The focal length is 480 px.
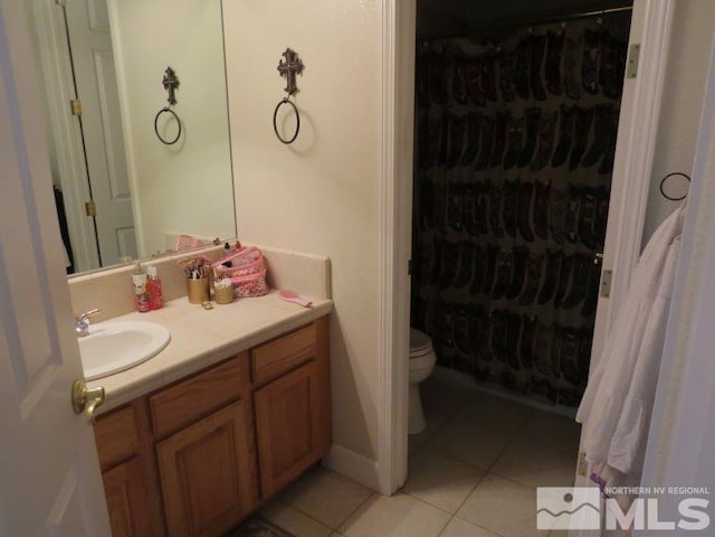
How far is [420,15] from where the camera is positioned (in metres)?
2.80

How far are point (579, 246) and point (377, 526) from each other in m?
1.59

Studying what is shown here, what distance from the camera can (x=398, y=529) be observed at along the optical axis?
1.86 m

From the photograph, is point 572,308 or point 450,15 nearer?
point 572,308

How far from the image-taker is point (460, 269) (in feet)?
9.12

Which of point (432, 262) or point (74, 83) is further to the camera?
point (432, 262)

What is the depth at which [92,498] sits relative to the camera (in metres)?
0.97

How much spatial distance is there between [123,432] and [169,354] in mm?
250

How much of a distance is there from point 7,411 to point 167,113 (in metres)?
1.67

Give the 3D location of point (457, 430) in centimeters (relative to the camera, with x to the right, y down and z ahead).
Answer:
(51, 83, 248)

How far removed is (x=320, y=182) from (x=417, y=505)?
137 cm

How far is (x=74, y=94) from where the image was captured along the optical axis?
5.50 feet

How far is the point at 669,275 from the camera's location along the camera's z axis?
1.19m

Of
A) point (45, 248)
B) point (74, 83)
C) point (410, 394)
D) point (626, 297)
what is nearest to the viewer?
point (45, 248)

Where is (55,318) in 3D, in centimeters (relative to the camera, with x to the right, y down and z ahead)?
(-53, 9, 85)

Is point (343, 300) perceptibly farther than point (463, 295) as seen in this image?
No

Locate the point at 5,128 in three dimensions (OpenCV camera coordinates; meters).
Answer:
(-0.51, -0.20, 0.69)

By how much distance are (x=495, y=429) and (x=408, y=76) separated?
1.78 metres

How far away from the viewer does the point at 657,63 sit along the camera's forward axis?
1230mm

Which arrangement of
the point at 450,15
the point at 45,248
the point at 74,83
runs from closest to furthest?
1. the point at 45,248
2. the point at 74,83
3. the point at 450,15

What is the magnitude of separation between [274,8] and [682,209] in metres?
1.54

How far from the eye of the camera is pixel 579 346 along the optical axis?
8.21 feet

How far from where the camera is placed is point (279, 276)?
2100 mm
